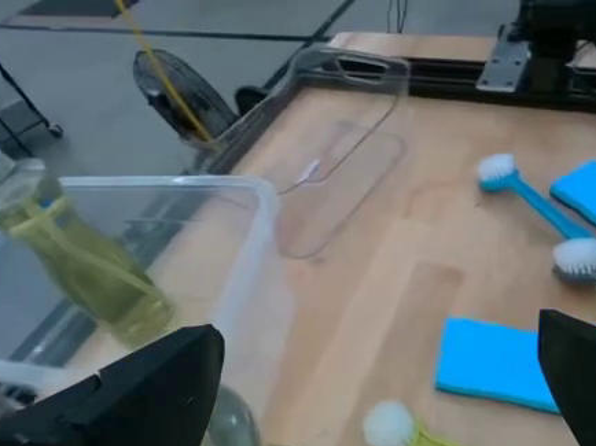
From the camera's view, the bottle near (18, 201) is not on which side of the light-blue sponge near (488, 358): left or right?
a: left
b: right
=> b
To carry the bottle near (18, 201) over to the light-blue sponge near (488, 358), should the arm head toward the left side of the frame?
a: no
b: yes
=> a
